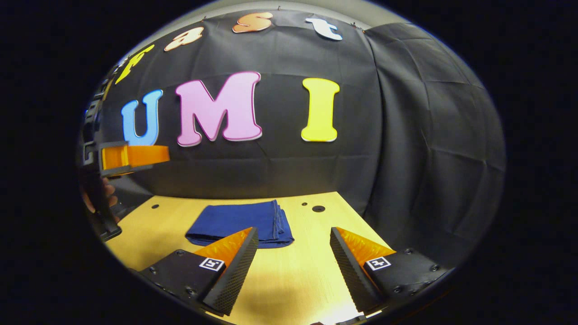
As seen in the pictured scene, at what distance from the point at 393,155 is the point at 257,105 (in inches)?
26.00

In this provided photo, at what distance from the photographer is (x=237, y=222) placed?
431 millimetres

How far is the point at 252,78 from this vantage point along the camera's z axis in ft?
1.443

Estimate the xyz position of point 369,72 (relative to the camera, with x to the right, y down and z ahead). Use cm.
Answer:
(40.5, -54.3, 51.2)

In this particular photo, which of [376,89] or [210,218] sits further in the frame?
[376,89]

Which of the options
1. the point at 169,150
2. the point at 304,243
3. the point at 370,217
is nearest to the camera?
the point at 304,243

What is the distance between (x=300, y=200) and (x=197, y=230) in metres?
0.437

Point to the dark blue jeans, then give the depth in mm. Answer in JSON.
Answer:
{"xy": [239, 223], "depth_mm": 424}

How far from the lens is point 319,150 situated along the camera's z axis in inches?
22.59

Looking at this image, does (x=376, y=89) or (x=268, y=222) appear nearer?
(x=268, y=222)

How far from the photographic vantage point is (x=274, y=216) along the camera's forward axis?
18.28 inches

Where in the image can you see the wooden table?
(293, 280)

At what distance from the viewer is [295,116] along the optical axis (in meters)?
0.514

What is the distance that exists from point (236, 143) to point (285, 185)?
0.282 m

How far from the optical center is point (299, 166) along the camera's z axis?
0.588 metres

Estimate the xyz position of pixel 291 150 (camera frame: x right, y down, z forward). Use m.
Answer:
(0.005, -0.066, 0.556)

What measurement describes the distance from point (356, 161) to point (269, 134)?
0.413 m

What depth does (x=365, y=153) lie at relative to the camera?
625 millimetres

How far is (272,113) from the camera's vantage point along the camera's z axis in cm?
49.5
